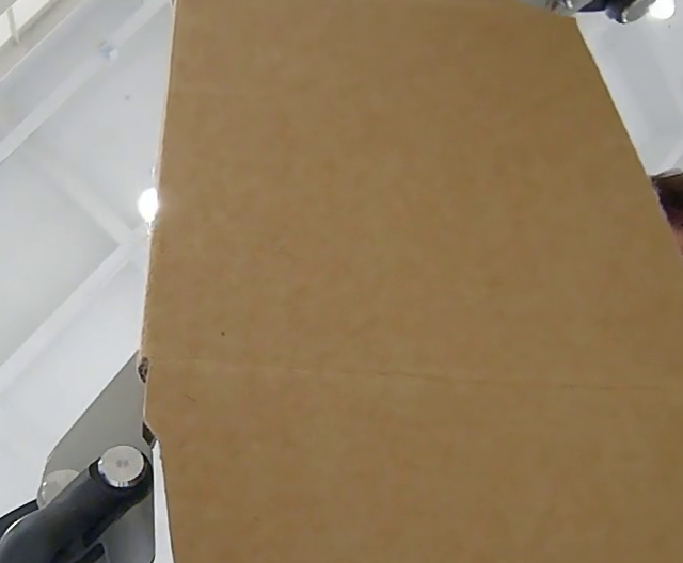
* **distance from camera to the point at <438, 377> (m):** 0.07
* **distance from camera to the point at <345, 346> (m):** 0.06
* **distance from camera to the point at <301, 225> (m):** 0.07
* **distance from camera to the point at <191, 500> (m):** 0.05
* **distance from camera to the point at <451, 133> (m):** 0.09
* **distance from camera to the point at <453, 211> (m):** 0.08
